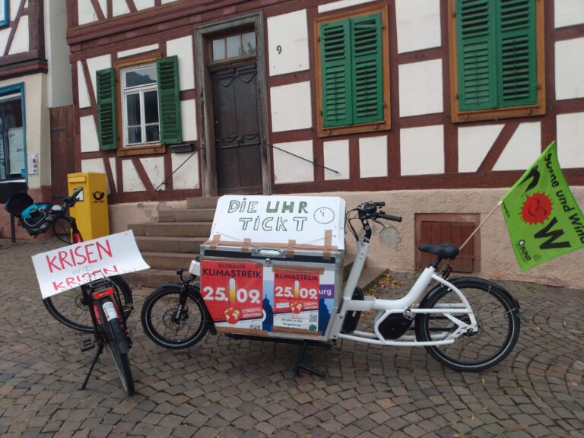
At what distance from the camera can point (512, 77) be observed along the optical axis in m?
5.53

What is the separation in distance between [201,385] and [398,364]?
142 centimetres

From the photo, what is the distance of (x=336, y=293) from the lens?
121 inches

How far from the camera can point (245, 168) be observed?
757 cm

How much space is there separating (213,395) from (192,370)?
43 centimetres

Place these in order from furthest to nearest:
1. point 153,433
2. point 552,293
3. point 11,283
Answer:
point 11,283 → point 552,293 → point 153,433

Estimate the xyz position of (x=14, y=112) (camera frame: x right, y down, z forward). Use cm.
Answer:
(-633, -241, 1038)

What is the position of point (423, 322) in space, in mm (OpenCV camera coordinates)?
(914, 718, 3178)

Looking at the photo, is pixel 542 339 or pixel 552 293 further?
pixel 552 293

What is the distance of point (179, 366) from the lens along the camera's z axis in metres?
3.37

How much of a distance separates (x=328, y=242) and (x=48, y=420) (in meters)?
2.00

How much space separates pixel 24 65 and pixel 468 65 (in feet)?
29.2

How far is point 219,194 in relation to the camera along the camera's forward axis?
304 inches

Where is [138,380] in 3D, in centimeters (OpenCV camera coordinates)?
(-106, 112, 315)

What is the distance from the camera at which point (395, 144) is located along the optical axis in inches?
245

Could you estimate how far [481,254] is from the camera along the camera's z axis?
19.1 feet

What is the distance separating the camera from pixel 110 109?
8227 millimetres

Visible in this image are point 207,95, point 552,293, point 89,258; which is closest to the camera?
point 89,258

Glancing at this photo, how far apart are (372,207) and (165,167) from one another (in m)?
5.44

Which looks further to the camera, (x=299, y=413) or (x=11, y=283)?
(x=11, y=283)

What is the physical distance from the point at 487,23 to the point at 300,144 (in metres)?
2.87

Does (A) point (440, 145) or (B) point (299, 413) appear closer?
(B) point (299, 413)

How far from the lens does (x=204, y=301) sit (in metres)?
3.30
